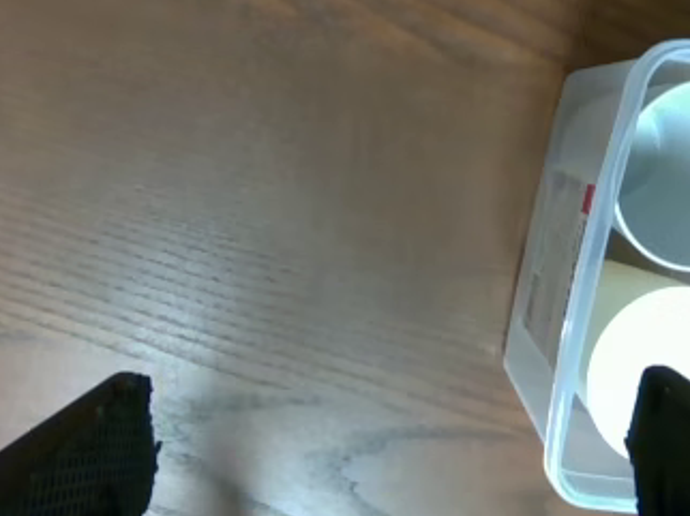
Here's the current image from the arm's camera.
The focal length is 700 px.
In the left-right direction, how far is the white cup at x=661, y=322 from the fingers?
About 113 mm to the right.
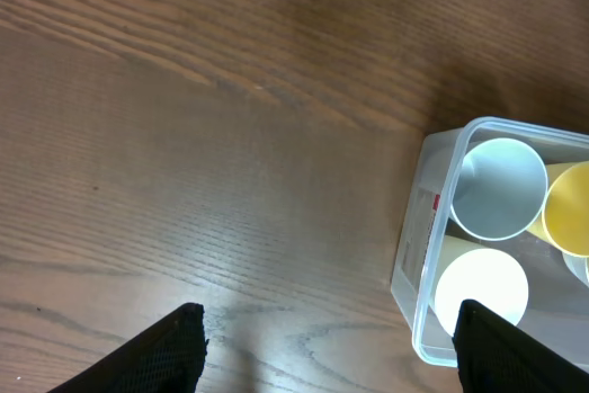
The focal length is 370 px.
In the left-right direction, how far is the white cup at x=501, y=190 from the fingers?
About 152 mm to the right.
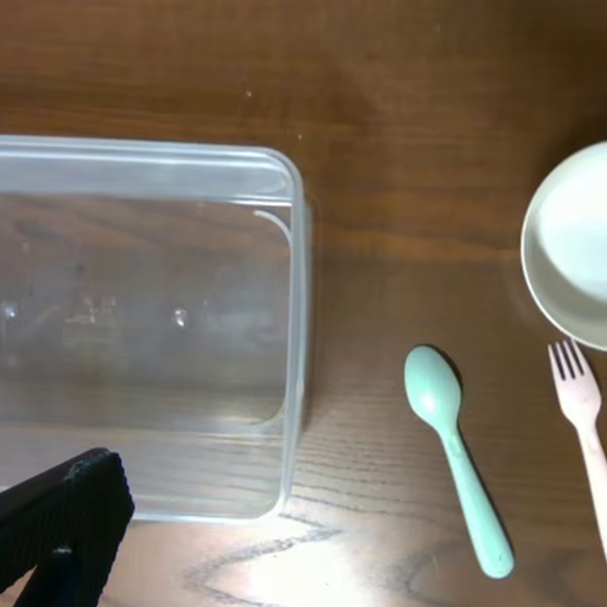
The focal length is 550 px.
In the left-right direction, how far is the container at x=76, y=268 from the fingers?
About 207 mm to the left.
